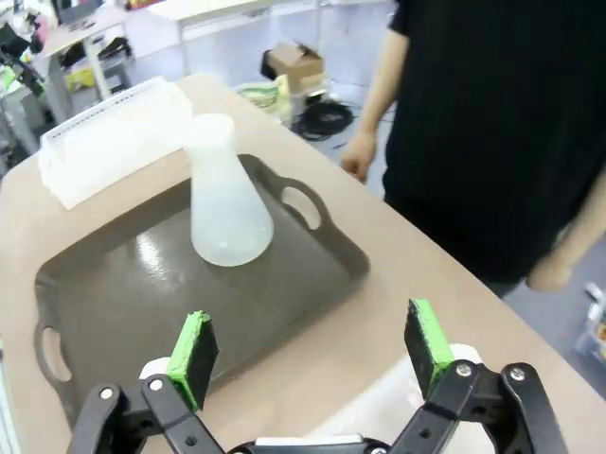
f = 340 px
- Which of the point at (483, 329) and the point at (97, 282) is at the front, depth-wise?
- The point at (483, 329).
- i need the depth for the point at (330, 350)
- 349 mm.
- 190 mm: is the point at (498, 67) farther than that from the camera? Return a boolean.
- True
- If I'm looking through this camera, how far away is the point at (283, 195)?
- 478 mm.
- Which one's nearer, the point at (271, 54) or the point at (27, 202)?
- The point at (27, 202).
